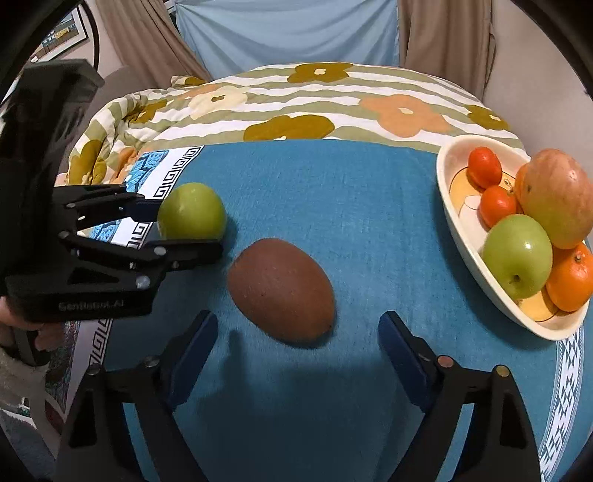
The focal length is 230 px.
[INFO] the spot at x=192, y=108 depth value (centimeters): 72.3
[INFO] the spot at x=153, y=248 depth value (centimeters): 10.5
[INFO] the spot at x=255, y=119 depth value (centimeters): 61.5
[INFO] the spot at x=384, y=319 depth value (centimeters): 10.3
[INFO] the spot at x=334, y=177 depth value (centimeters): 18.7
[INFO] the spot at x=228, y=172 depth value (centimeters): 21.3
